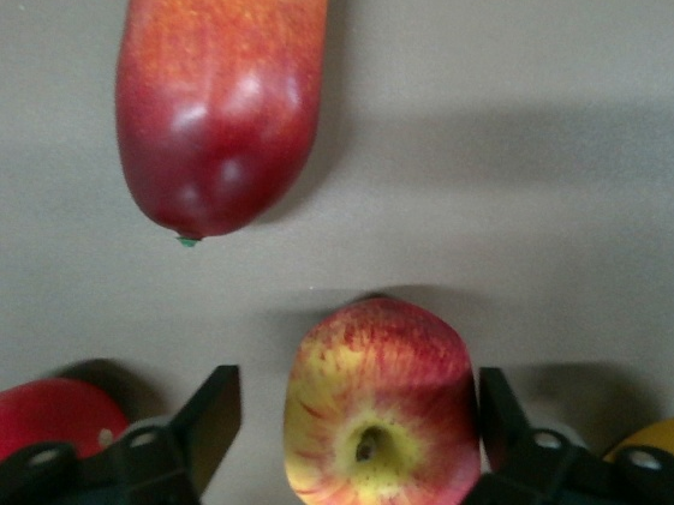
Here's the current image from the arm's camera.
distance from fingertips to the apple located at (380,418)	3 cm
